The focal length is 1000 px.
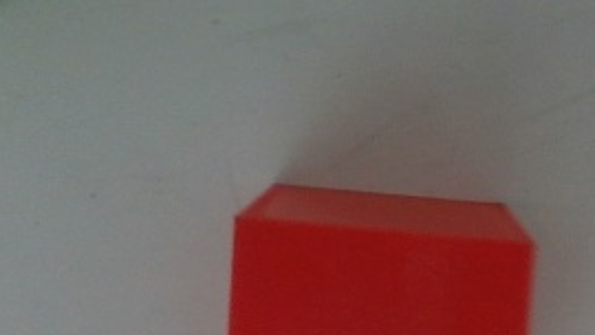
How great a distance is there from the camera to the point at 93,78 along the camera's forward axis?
0.215 meters

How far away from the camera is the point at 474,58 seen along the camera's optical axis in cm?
20.6

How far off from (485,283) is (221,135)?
0.074 m

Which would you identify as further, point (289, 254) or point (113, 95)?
point (113, 95)

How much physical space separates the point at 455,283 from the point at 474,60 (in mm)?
61

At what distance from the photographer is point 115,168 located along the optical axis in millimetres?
216

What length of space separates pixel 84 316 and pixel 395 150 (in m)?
0.077

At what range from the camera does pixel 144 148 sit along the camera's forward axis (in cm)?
21.5

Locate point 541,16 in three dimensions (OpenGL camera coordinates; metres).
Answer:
(0.050, 0.031, -0.205)

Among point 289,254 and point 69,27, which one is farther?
point 69,27

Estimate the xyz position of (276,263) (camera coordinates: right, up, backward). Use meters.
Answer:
(-0.003, -0.016, -0.165)

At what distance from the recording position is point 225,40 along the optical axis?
21.1cm

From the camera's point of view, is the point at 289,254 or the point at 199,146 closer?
the point at 289,254

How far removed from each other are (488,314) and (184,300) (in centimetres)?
7.9

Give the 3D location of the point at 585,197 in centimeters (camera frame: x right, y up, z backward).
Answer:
(6.0, -0.6, -20.5)

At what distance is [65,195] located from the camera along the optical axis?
218 mm

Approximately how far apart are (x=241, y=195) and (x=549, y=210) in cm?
6.5

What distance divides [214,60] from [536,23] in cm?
6.8

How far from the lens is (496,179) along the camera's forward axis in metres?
0.207

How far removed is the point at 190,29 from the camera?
0.695 ft

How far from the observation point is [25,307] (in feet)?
0.728
